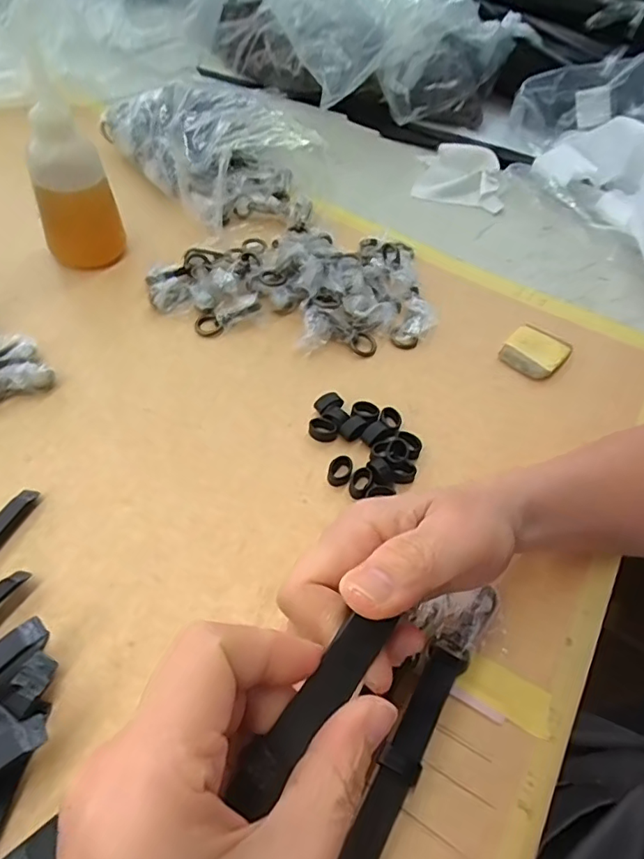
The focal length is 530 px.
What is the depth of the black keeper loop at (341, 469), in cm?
35.7
